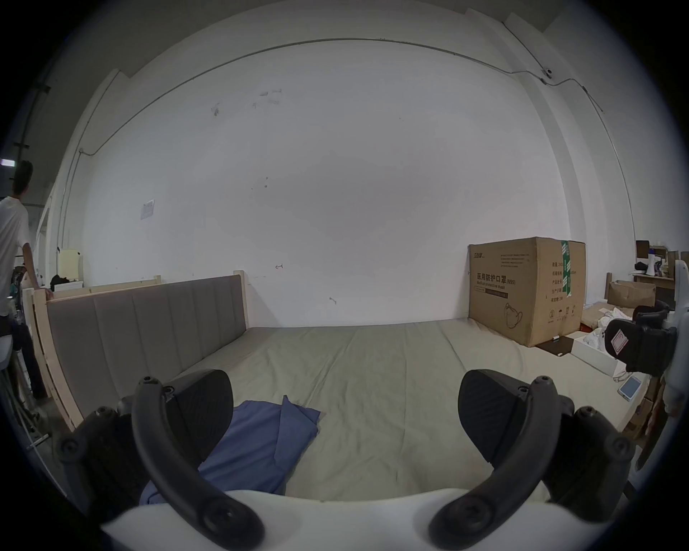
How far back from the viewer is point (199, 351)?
71.9cm

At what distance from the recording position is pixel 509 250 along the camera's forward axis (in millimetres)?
812

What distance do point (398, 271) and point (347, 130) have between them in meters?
1.033

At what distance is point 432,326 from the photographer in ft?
3.683

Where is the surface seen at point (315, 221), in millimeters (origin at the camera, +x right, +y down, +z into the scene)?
(-184, -344, 1229)

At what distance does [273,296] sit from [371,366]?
812 mm

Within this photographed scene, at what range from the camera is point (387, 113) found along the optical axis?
3.790ft

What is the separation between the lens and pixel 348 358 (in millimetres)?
797

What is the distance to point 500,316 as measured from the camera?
0.890 metres

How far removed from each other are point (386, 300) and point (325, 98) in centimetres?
156.2

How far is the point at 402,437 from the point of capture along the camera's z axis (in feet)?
1.166

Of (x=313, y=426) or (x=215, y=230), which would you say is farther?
(x=215, y=230)

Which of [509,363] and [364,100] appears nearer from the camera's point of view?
[509,363]

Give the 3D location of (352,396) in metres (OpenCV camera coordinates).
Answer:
(0.021, 0.354, 0.537)

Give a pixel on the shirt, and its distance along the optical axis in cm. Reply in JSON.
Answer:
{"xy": [260, 444], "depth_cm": 32.8}

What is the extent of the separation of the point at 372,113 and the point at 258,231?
1.173m

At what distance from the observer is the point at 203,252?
49.56 inches

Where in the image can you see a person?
[11, 231]

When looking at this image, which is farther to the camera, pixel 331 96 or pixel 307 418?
pixel 331 96
